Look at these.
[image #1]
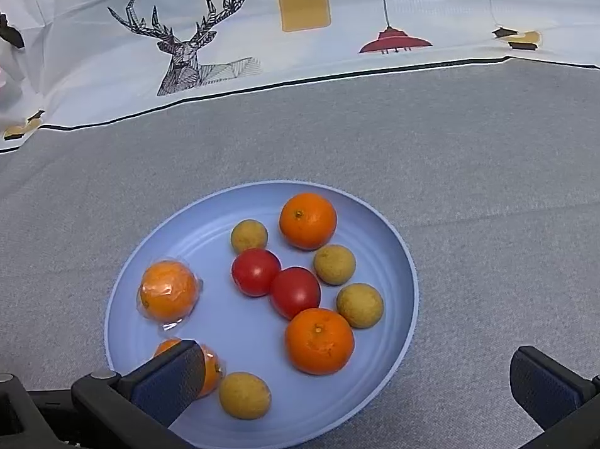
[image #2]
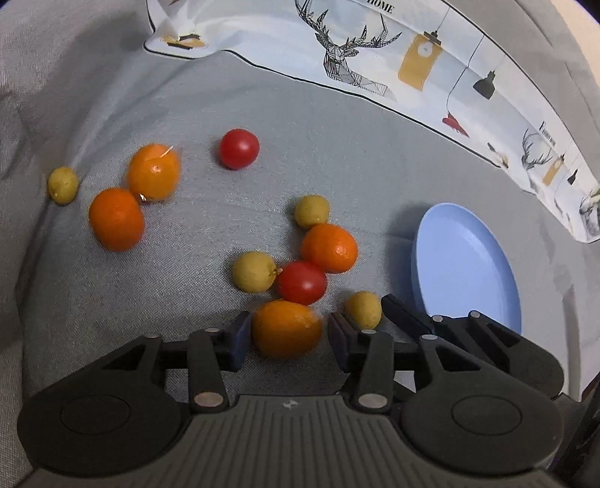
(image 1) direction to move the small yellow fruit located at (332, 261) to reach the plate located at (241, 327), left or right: left
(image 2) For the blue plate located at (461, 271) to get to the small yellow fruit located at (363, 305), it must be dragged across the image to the left.
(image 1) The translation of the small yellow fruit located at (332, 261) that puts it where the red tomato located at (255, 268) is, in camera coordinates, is 49mm left, 4mm down and 2mm back.
